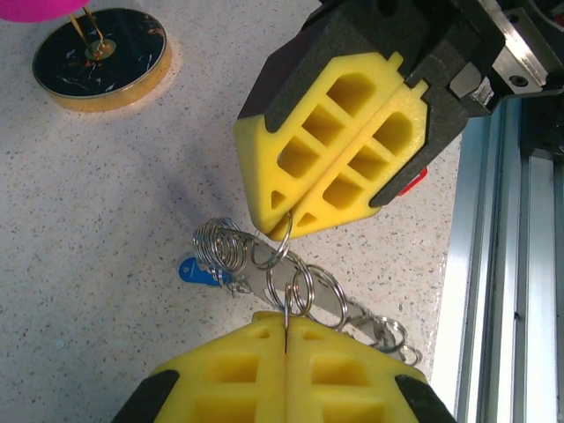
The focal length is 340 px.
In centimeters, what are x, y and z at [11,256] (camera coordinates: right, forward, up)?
(-24.4, 30.6, -4.1)

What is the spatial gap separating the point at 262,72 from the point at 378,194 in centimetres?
5.8

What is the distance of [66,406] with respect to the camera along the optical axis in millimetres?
251

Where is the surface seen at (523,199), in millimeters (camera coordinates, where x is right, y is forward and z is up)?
(221, 311, 10)

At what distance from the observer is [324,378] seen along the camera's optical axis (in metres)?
0.073

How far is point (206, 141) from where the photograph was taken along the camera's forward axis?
355 millimetres

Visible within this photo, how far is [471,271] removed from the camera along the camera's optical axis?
0.935 feet

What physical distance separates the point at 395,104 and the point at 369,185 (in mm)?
25

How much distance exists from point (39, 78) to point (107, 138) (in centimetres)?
11.2

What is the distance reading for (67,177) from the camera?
34.2 cm

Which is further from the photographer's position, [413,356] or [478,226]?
[478,226]

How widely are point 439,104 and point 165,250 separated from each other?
26.1cm

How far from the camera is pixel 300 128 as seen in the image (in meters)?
0.095

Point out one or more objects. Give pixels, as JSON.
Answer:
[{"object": "keyring", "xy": [310, 291]}]

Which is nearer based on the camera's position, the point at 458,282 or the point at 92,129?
the point at 458,282

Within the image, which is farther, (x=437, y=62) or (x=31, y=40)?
(x=31, y=40)

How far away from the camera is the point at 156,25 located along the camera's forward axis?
1.348 ft

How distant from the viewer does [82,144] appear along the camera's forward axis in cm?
36.0
